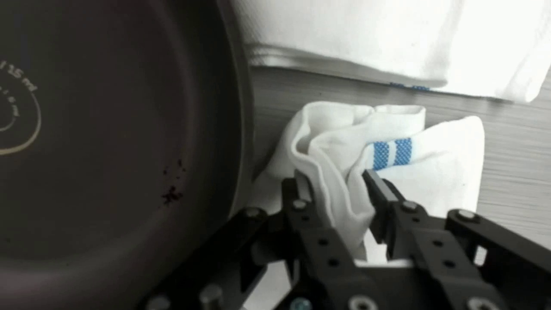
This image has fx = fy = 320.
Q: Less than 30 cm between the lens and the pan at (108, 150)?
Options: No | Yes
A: Yes
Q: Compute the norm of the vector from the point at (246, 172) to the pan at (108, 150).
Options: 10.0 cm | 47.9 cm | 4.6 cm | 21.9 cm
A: 10.0 cm
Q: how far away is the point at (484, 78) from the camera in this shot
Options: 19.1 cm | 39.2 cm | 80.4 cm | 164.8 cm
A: 19.1 cm
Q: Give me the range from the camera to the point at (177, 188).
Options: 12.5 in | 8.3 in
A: 8.3 in
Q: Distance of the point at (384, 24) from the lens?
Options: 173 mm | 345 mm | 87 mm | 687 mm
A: 173 mm
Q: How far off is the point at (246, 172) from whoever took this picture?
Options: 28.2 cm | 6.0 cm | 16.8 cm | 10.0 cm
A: 16.8 cm
